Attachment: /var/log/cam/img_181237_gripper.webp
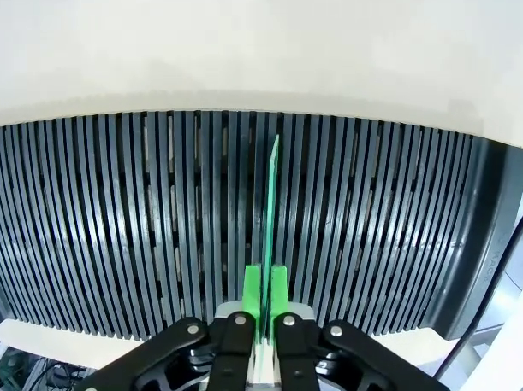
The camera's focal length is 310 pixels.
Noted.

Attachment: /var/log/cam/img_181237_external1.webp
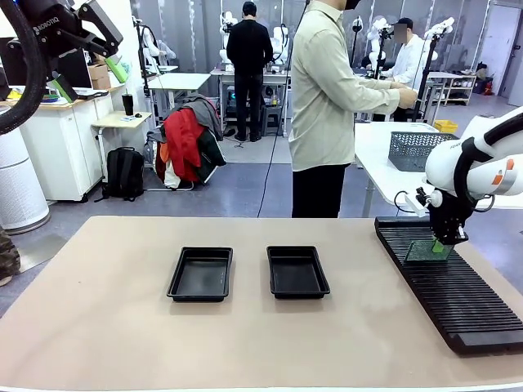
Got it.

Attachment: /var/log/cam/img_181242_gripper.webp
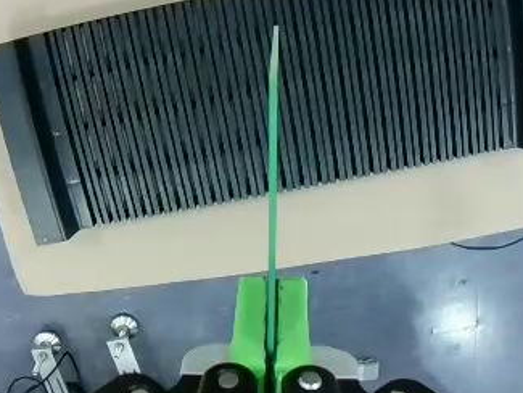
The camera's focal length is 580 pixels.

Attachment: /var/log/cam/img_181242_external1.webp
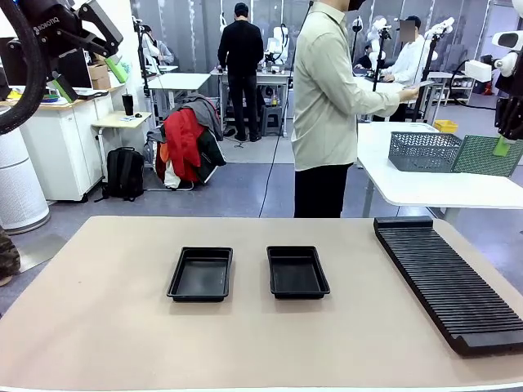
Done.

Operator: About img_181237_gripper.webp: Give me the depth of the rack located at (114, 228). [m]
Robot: 0.186
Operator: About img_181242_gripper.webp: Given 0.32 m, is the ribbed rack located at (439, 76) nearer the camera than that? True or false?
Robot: False.
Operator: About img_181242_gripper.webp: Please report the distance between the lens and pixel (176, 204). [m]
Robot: 0.505
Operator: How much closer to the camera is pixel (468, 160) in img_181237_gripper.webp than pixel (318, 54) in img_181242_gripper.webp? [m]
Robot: 0.278
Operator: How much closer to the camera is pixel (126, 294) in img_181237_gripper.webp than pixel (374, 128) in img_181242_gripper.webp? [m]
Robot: 0.292
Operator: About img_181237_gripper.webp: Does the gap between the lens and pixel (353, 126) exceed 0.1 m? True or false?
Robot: True.
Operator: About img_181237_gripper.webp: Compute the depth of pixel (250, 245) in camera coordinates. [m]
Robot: 0.199
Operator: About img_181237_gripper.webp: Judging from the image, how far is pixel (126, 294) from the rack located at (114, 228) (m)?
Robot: 0.055
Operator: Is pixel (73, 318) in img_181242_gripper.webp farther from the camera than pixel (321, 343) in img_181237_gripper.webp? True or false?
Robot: True.
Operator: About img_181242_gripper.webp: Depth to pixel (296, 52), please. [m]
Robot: 0.468
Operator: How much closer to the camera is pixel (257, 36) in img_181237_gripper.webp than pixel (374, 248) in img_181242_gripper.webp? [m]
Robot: 0.380
